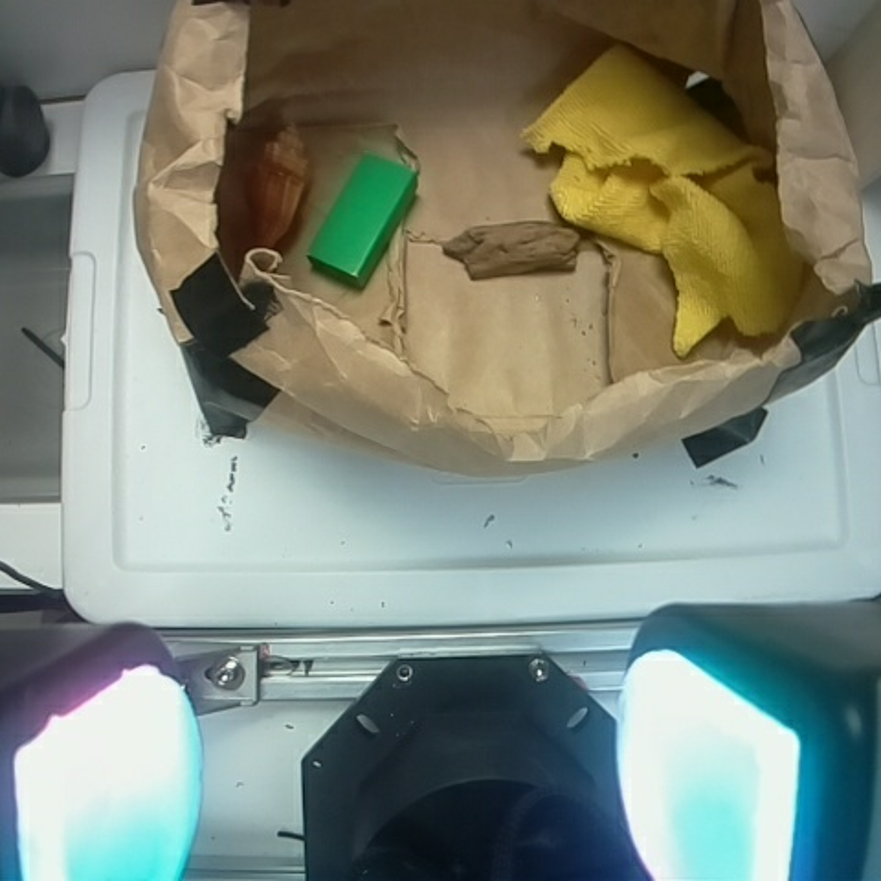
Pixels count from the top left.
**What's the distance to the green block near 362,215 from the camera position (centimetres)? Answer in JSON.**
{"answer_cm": 28.5}

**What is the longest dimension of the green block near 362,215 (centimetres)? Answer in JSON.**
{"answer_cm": 6.5}

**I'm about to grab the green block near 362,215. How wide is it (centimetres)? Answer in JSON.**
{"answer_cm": 3.1}

